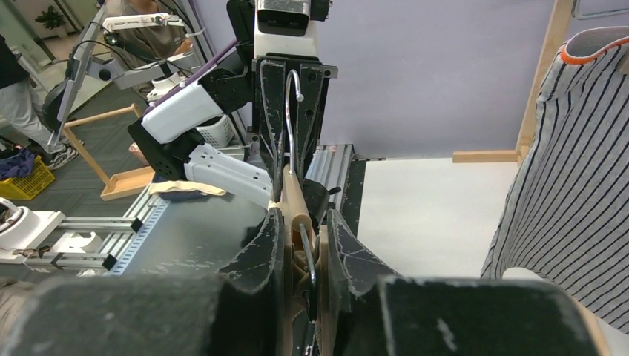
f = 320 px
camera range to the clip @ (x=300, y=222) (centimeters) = 13.2
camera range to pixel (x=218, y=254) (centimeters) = 68.6
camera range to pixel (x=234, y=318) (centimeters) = 4.4
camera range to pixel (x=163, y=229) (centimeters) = 78.4
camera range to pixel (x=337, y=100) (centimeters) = 77.8
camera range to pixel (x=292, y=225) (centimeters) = 12.9
